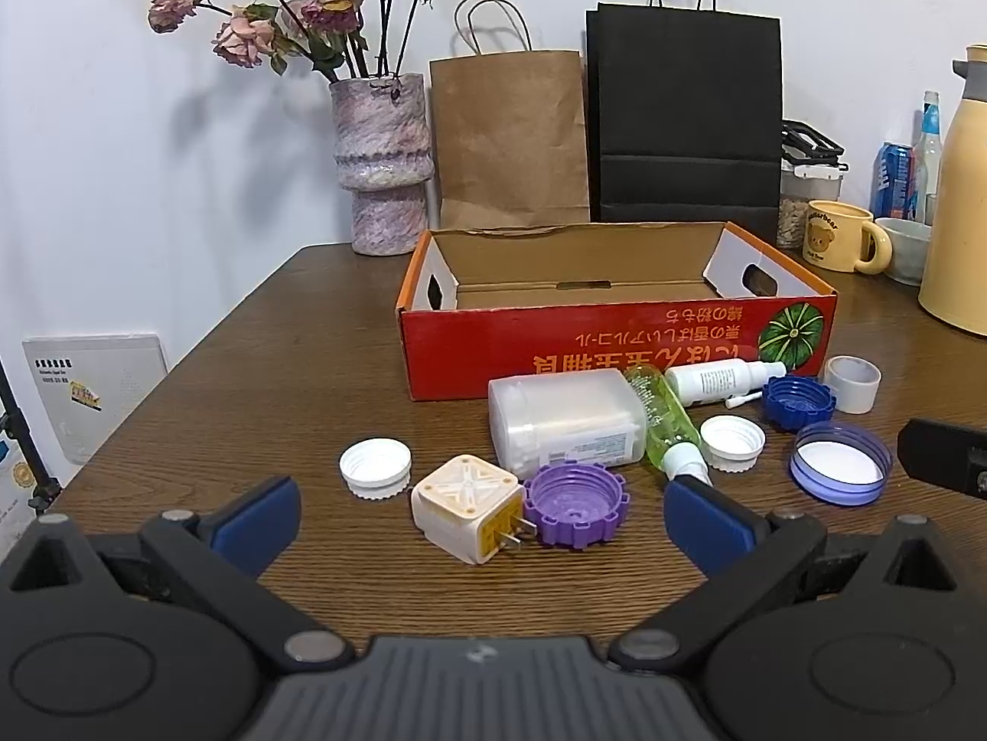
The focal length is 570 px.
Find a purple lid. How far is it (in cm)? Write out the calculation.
Location: (574, 504)
Edges: (526, 506), (628, 506)
Size in the image = 628 - 526 = 102 px
True size ≈ 5.2 cm
Distance from the camera = focal length · true size / size in the image = 570 · 5.2 / 102 = 29.1 cm
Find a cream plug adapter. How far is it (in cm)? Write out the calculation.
Location: (466, 507)
Edges: (425, 478), (511, 534)
Size in the image = √((511 - 425)² + (534 - 478)²) = 103 px
True size ≈ 5.1 cm
Distance from the camera = focal length · true size / size in the image = 570 · 5.1 / 103 = 28.2 cm
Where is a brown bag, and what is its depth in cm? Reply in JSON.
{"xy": [508, 135], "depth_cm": 73.4}
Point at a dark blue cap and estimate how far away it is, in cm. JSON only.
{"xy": [799, 403], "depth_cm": 35.8}
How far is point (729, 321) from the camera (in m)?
0.383
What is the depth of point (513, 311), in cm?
37.6
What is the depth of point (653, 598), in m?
0.238
